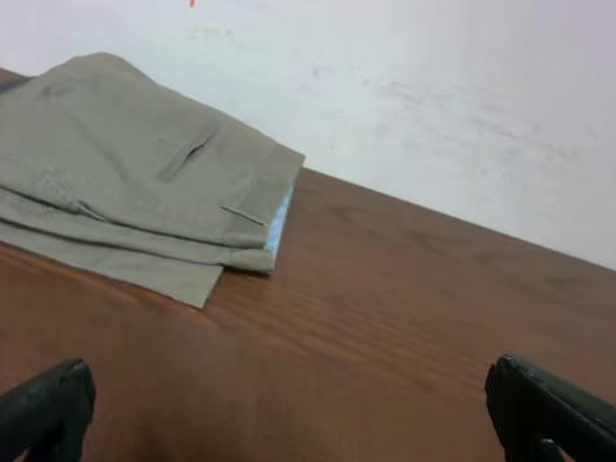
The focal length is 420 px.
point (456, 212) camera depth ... 24.5 inches
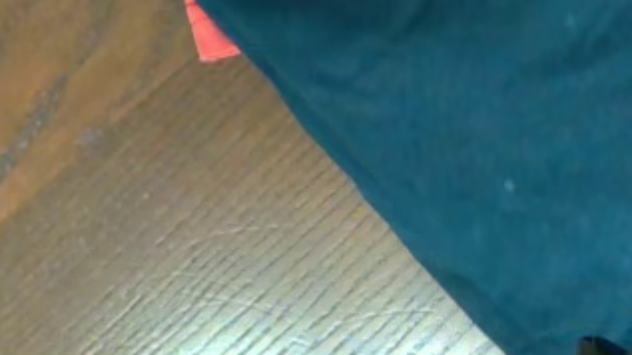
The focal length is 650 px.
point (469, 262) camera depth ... 8.8 inches
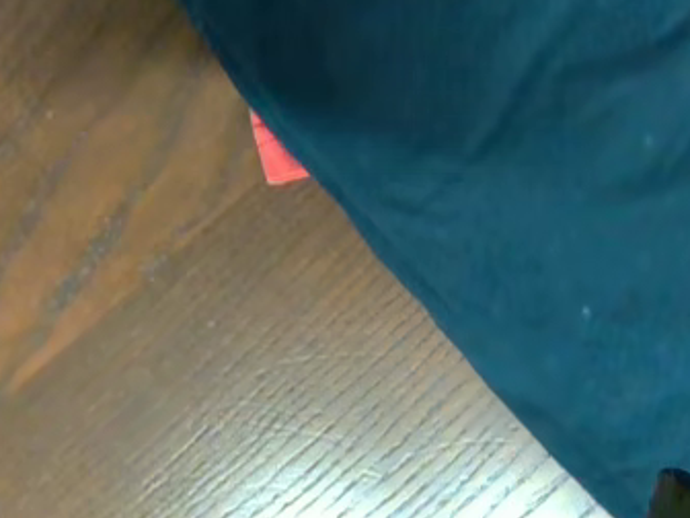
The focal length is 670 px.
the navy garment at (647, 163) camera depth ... 8.3 inches
